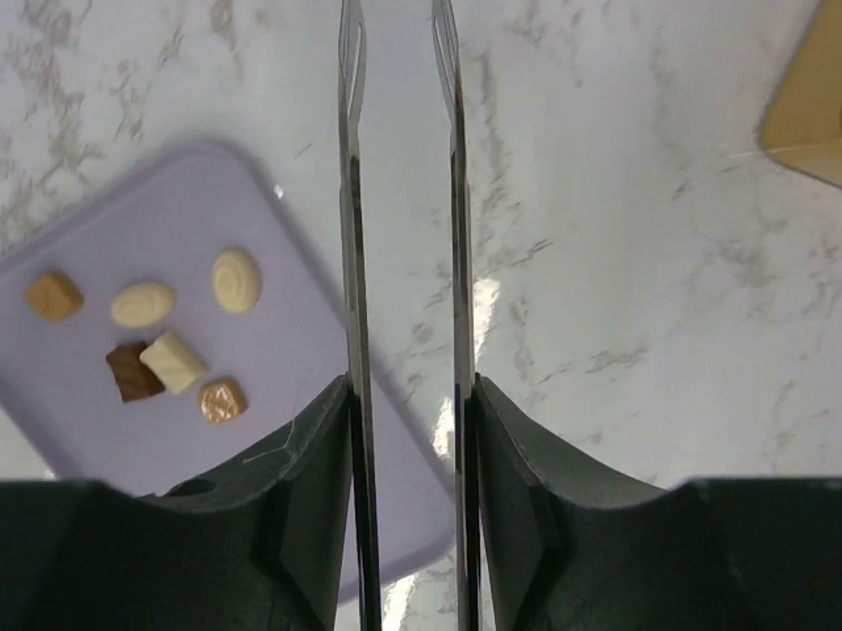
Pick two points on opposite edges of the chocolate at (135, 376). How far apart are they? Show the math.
Physical size ≈ 3.5 cm
Edge pixels: (123, 344), (144, 397)
Apparent size = sqrt((144 - 123)^2 + (397 - 344)^2) = 57 px
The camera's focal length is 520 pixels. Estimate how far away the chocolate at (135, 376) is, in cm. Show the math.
Distance from the camera = focal length * physical size / apparent size = 520 * 3.5 / 57 = 31.9 cm
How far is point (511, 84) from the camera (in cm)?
28.6
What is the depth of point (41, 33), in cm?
28.5
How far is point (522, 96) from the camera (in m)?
0.288
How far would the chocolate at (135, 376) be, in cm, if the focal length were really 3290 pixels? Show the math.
Distance from the camera = focal length * physical size / apparent size = 3290 * 3.5 / 57 = 202.0 cm
